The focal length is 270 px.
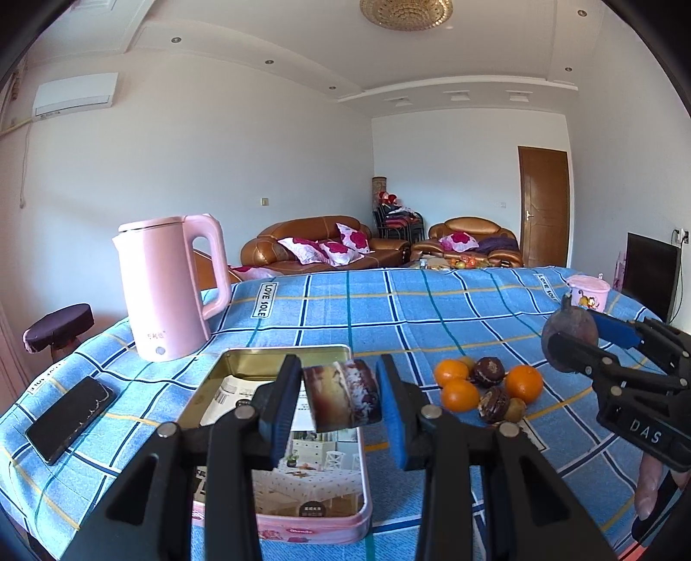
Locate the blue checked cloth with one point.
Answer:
(388,311)

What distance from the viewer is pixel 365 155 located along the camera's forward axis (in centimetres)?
414.3

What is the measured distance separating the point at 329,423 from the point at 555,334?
15.3 cm

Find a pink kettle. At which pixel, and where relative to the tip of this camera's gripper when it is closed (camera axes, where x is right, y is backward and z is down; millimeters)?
[168,289], offset (-249, -201, -43)

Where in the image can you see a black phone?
[71,417]

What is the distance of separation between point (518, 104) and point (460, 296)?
14.433 ft

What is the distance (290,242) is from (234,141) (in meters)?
1.26

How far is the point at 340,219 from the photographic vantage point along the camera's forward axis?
3428 millimetres

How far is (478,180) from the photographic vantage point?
3.48 meters

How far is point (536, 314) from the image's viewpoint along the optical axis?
1.338 ft

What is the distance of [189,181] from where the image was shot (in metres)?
1.96

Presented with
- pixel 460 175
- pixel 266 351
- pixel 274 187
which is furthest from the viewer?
pixel 460 175

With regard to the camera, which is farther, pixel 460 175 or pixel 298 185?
pixel 460 175

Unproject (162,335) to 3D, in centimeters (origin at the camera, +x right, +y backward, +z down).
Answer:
(-26.3, -32.8, 6.0)

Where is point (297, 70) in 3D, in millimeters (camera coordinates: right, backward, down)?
(-502, -2343, -2764)

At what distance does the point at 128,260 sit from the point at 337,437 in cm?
36.2

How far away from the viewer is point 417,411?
0.257ft

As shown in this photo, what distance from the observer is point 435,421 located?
7.2cm

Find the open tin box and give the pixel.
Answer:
(224,376)

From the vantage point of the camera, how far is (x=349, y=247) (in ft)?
9.95

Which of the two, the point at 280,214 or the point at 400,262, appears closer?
the point at 280,214
